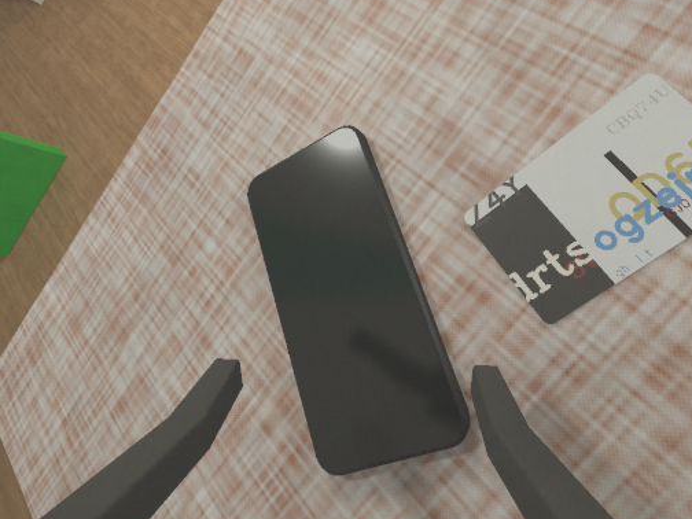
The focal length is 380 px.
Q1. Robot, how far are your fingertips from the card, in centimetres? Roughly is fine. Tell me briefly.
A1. The distance separating the card from the fingertips is 11 centimetres.

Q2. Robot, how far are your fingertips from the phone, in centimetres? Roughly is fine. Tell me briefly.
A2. The distance separating the phone from the fingertips is 4 centimetres.

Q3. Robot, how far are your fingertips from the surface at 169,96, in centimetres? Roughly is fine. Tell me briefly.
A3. The distance separating the surface at 169,96 from the fingertips is 22 centimetres.

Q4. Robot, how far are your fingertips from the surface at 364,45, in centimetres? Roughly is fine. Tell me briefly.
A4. The distance separating the surface at 364,45 from the fingertips is 15 centimetres.

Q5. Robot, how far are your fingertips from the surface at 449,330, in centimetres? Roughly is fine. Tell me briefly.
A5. The distance separating the surface at 449,330 from the fingertips is 5 centimetres.

